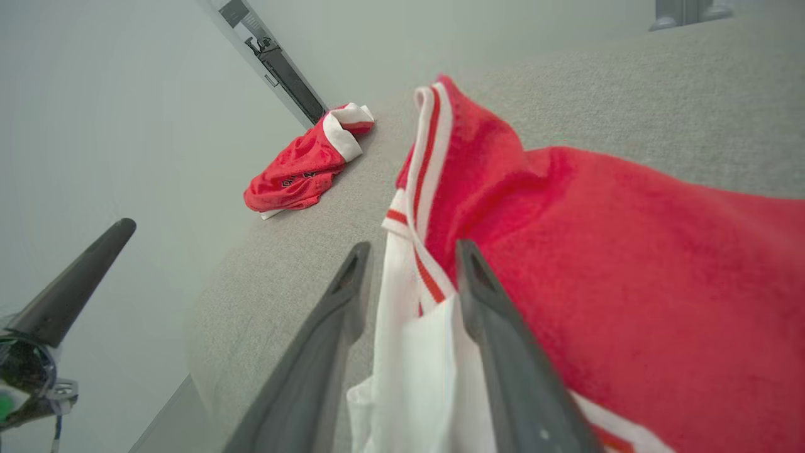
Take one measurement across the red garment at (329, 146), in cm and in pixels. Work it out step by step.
Physical size ~ 19.0 cm
Opposite edges: (263, 212), (368, 109)
Apparent size = sqrt((368 - 263)**2 + (212 - 109)**2) = 147 px
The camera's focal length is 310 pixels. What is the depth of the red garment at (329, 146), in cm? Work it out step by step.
Distance from the camera = focal length * physical size / apparent size = 310 * 19.0 / 147 = 40.1 cm
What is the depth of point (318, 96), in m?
1.100
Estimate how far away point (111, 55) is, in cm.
61.4
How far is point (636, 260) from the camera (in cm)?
13.2
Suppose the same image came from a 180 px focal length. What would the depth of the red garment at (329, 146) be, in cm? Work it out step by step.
Distance from the camera = focal length * physical size / apparent size = 180 * 19.0 / 147 = 23.3 cm
